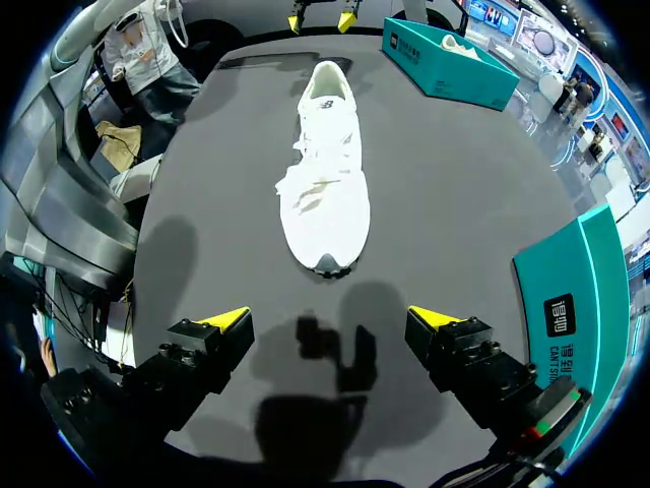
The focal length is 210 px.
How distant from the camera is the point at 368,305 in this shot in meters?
0.23

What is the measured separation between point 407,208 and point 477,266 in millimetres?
131

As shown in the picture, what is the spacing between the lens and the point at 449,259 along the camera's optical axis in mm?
249

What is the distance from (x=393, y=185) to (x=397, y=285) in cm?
14.2

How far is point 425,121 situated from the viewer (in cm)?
36.1

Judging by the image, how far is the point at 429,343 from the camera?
7.7 cm

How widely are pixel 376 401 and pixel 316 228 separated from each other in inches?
8.11

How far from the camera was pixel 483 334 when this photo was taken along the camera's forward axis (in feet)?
0.20

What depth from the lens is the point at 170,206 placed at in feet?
0.96

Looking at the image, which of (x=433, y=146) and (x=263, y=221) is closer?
(x=263, y=221)

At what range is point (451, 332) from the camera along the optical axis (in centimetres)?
6.5

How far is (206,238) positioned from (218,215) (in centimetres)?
3.9

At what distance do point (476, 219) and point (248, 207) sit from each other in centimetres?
33.9

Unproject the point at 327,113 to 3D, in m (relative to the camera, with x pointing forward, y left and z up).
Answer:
(0.227, 0.002, 0.143)

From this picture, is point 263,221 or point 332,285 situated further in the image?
point 263,221

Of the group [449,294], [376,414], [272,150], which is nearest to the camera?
[376,414]

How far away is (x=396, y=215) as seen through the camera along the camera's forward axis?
0.28 m

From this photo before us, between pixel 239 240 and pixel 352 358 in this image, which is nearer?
pixel 352 358

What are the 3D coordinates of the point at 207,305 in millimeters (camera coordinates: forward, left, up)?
(232, 155, -91)

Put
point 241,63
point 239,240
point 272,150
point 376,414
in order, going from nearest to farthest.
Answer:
point 376,414 < point 239,240 < point 272,150 < point 241,63

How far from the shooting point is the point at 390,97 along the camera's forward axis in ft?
1.30

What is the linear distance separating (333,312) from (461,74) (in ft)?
1.86

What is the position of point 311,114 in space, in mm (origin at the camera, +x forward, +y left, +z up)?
(230, 22, 144)
